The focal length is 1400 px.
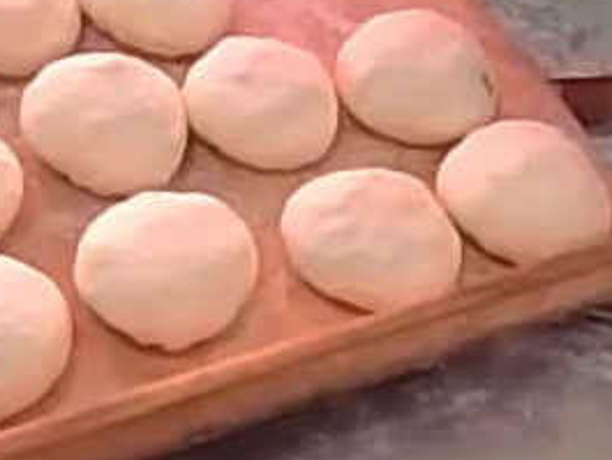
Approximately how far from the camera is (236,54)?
2.253 feet

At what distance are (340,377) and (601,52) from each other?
13.28 inches

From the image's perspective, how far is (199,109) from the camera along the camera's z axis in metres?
0.683

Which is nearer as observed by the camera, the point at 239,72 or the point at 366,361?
the point at 366,361

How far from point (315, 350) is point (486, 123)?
16.8 cm

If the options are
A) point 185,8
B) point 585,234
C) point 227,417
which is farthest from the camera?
point 185,8

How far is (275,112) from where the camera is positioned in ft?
2.230

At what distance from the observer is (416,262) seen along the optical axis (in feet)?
2.035

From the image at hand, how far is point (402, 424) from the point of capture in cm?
64.3

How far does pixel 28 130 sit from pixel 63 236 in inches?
2.15

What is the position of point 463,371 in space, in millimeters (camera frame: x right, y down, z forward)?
(74, 66, 662)

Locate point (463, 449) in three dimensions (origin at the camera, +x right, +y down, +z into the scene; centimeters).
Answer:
(7.1, 9.9, 63.9)

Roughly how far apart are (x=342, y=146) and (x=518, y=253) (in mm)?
113

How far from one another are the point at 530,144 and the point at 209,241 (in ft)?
0.525

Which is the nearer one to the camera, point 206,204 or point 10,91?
point 206,204

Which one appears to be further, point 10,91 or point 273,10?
point 273,10

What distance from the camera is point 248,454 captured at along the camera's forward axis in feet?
2.013

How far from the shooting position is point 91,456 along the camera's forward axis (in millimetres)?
553

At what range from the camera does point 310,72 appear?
680 millimetres

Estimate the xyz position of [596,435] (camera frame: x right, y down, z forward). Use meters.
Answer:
(0.134, 0.095, 0.654)

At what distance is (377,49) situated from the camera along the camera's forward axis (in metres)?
0.694

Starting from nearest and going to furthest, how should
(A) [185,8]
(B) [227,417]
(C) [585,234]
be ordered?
(B) [227,417], (C) [585,234], (A) [185,8]
